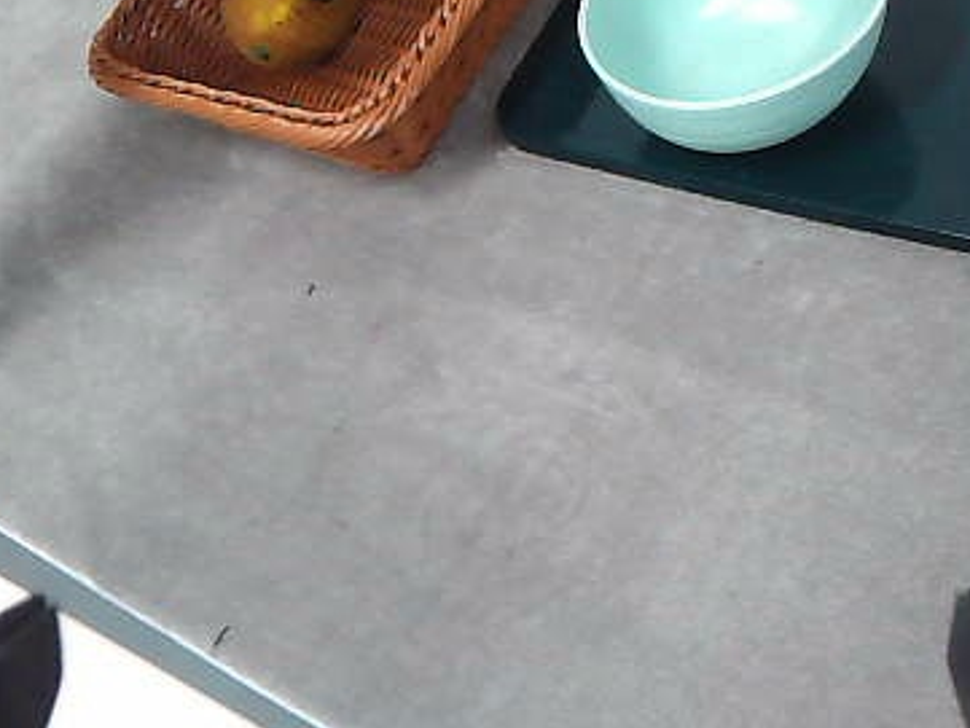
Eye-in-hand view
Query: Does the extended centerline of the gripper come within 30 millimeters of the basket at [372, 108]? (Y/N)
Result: N
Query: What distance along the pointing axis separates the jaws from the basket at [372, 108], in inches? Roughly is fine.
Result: 15 inches
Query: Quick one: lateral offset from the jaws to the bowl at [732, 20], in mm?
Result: 97 millimeters right
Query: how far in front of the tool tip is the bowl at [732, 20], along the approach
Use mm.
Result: 430 millimeters
